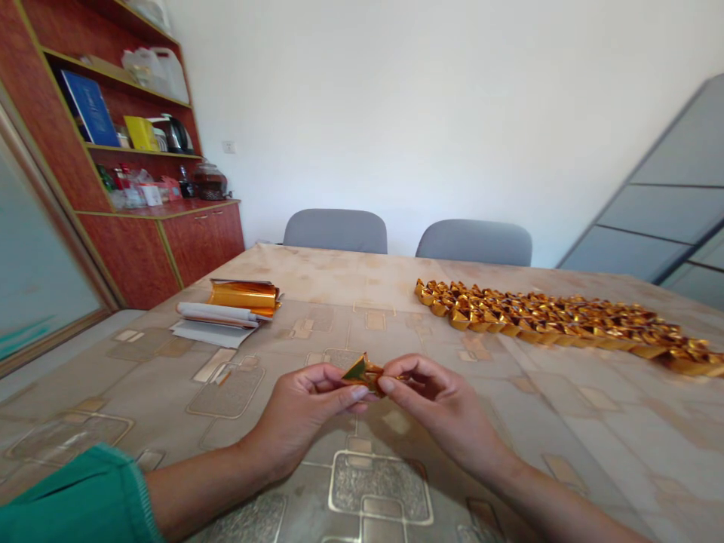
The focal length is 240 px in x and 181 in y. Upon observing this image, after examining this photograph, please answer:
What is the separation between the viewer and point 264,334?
392 millimetres

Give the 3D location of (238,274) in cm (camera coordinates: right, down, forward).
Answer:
(-32.1, 1.1, 58.8)

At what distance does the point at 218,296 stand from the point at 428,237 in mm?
737

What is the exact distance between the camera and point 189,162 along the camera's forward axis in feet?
4.814

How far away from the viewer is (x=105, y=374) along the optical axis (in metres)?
0.280

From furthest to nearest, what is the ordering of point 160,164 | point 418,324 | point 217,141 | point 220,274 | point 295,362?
point 217,141, point 160,164, point 220,274, point 418,324, point 295,362

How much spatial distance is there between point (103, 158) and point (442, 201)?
1842 mm

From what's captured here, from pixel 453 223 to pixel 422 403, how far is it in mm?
824

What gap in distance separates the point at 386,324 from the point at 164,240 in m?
1.232

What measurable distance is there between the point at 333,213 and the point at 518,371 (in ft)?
2.631

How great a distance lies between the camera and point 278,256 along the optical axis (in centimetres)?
74.0

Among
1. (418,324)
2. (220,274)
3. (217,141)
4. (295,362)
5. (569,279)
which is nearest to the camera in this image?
(295,362)

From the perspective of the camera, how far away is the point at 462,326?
47.8 centimetres

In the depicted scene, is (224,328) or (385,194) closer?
(224,328)

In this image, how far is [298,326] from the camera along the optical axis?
420 mm

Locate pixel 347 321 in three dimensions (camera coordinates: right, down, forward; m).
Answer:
(-0.030, 0.127, 0.455)

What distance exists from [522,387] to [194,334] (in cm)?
50.4

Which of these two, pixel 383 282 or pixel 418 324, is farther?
pixel 383 282

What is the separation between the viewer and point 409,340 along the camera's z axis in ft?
1.409

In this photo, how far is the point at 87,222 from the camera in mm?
1010

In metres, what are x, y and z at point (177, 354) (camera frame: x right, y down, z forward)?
(-0.274, 0.162, 0.329)

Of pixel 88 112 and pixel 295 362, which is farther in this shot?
pixel 88 112

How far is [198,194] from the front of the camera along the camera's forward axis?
155.1 cm
